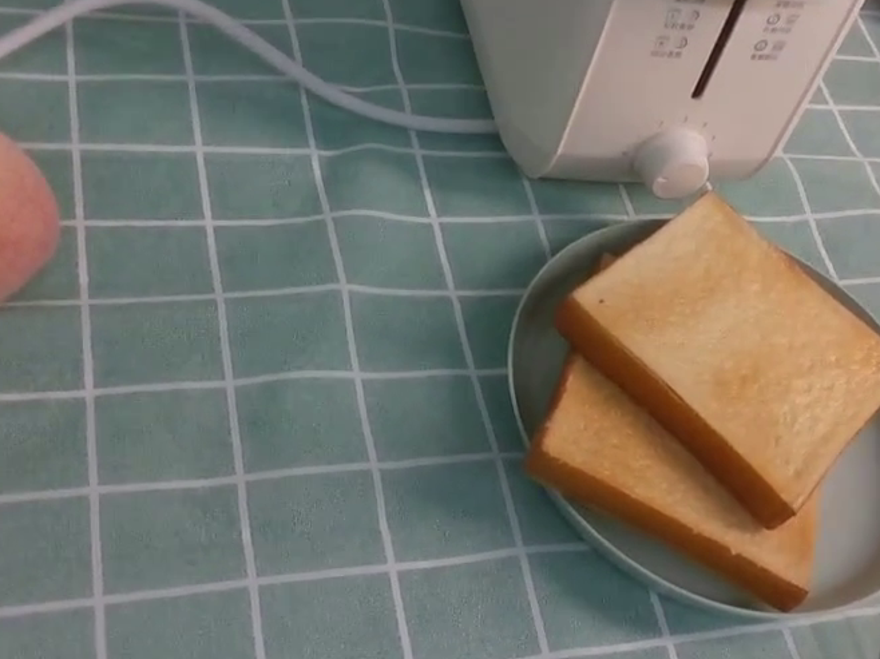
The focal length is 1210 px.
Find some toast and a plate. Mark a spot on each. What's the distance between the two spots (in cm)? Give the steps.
Toast: pixel (705, 325), depth ~ 45.9 cm
Plate: pixel (877, 492), depth ~ 48.5 cm
Offset across the image ~ 9.9 cm
Depth offset = 48.5 - 45.9 = 2.6 cm
Straight-line distance = sqrt(offset across the image**2 + depth offset**2) = sqrt(9.9**2 + 2.6**2) = 10.2 cm
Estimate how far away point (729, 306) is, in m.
0.466
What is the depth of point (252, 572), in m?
0.406
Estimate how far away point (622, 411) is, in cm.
44.0
